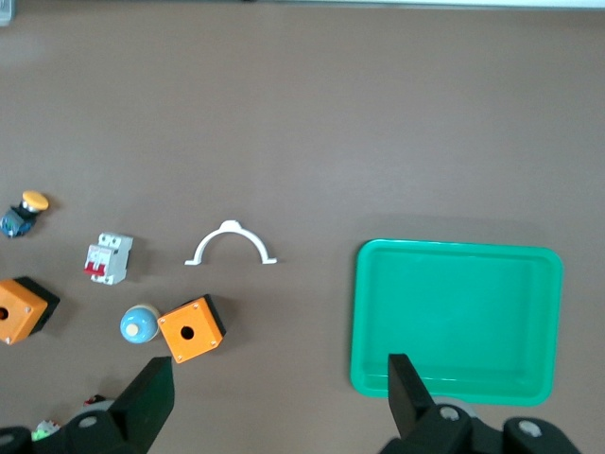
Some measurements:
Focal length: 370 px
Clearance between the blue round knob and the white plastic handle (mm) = 96
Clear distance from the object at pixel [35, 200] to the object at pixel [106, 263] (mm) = 115
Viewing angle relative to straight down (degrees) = 3
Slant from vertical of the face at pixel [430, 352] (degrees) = 90
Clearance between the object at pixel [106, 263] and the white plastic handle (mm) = 95
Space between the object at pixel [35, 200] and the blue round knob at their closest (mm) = 221
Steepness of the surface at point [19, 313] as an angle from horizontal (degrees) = 2
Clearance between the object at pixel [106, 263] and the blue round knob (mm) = 49
